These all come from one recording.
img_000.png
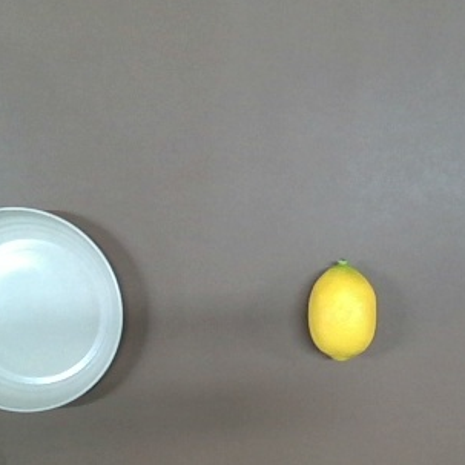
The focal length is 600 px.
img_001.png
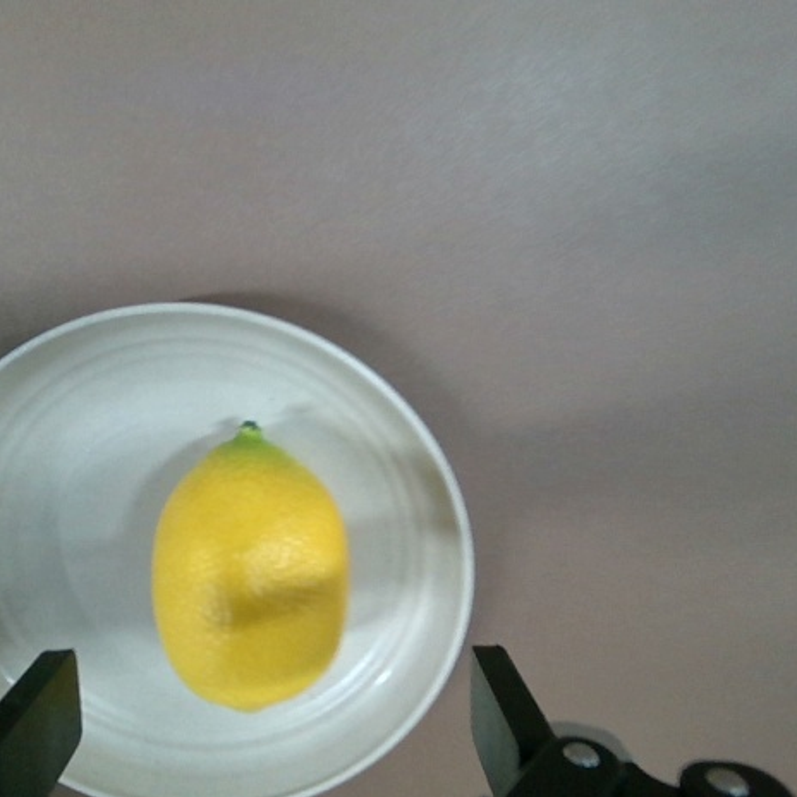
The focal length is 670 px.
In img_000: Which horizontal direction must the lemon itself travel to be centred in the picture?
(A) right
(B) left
B
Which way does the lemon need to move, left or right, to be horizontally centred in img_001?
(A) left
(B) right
B
